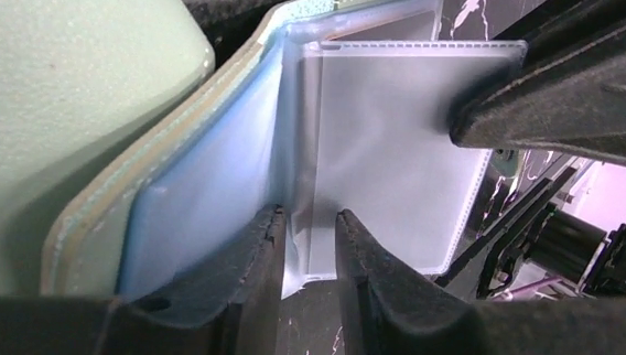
**Depth comparison between the surface at (515, 86) and the surface at (208, 281): which is farther? Tell me briefly.**
The surface at (515, 86), by depth.

**Depth of the surface at (236, 182) from the viewer in mm? Tell me briefly.**
It's 105 millimeters away.

**Judging by depth only, is the surface at (72, 206) nearer to the viewer than the surface at (537, 73)?**
Yes

**How much depth separates the surface at (171, 224) from the surface at (472, 96) in mm? Tell me briefly.**
About 41 millimeters further away.

**What's the distance between the surface at (515, 86) and the surface at (72, 206) in mm? Tell me briefly.**
About 98 millimeters.

